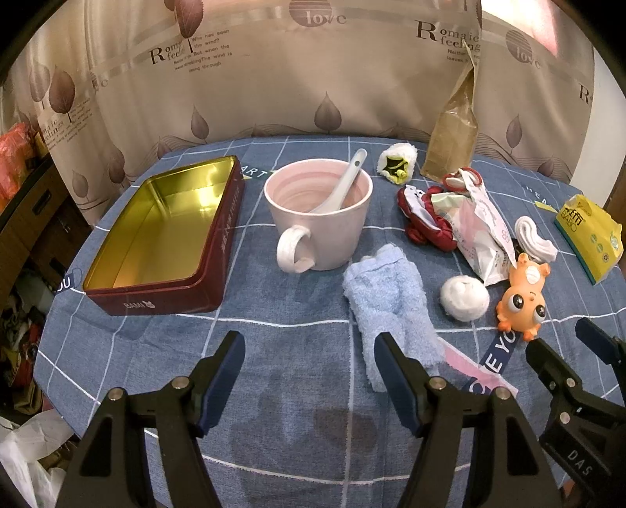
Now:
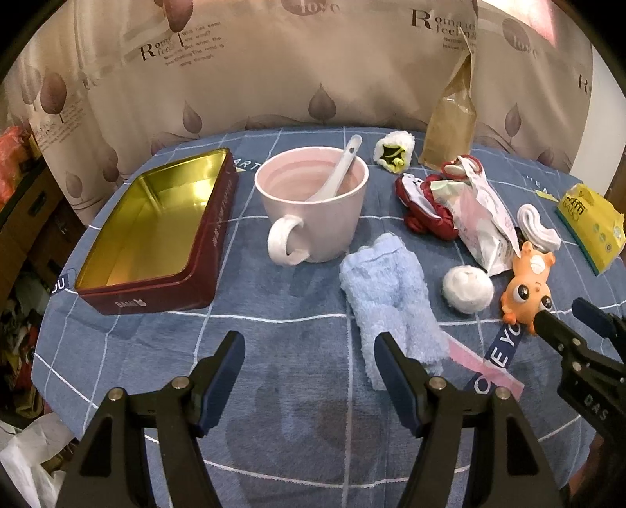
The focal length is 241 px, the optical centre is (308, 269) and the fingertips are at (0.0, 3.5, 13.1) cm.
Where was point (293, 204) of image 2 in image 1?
[301, 215]
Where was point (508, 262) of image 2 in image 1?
[504, 272]
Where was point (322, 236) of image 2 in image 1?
[327, 246]
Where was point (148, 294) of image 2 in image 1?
[156, 296]
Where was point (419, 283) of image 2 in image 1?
[418, 292]
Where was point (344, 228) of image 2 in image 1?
[347, 238]
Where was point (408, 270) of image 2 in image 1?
[407, 280]
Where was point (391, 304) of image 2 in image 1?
[391, 311]
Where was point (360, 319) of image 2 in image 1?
[362, 325]
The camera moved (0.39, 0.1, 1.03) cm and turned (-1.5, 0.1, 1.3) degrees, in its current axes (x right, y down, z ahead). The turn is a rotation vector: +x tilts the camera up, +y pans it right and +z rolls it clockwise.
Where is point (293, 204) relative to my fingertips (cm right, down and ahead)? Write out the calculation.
Same point in image 1: (301, 215)
Lens distortion: small
Without the rotation = (301, 215) rotated by (1.5, -0.1, -1.3) degrees = (299, 209)
Shift in x = 299 − 293 = 6 px, too small to triangulate
Estimated depth ≈ 16.4 cm
Right of the camera ≈ -1.1 cm
Down from the camera ≈ -4.6 cm
From the fingertips = (right, down, depth) − fingertips = (-1.1, -4.6, 16.4) − (0.0, 3.5, 13.1) = (-1.1, -8.1, 3.3) cm
If I closed now, would that point be between the fingertips? no
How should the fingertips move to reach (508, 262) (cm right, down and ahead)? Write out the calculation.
Same point in image 1: (504, 272)
Lens distortion: too large to triangulate
Estimated depth ≈ 18.7 cm
Right of the camera ≈ 20.9 cm
Down from the camera ≈ -0.7 cm
From the fingertips = (right, down, depth) − fingertips = (20.9, -0.7, 18.7) − (0.0, 3.5, 13.1) = (20.9, -4.2, 5.6) cm
If I closed now, would that point be between the fingertips? no
